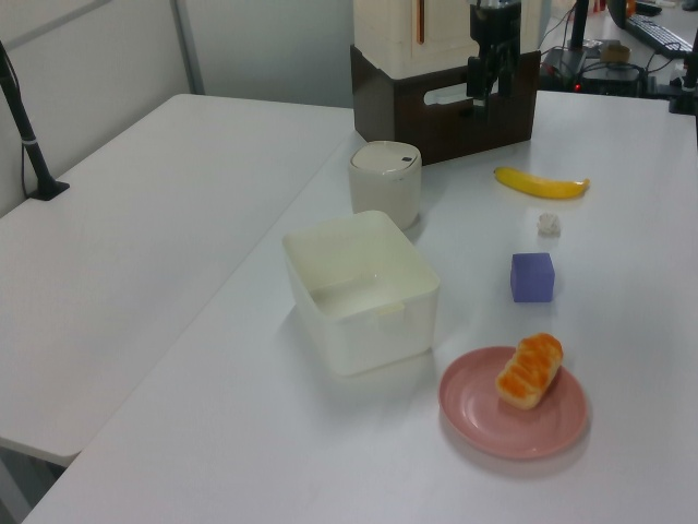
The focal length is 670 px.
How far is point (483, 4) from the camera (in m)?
0.953
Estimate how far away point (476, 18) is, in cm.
98.1
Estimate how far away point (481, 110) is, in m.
1.037
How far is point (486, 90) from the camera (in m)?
1.017
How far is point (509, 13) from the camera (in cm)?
96.2
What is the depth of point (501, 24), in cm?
96.9
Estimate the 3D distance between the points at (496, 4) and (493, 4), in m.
0.005
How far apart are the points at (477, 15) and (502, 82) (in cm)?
15.3
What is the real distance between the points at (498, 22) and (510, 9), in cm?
2.9
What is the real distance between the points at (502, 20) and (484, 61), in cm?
6.2
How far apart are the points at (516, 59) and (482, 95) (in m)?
0.132
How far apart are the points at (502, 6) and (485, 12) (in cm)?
2.9
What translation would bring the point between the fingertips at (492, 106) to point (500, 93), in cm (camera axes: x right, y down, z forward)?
1.9, -2.8, 2.7
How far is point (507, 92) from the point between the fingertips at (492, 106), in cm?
4.4
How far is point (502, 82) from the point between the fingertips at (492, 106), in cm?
4.9
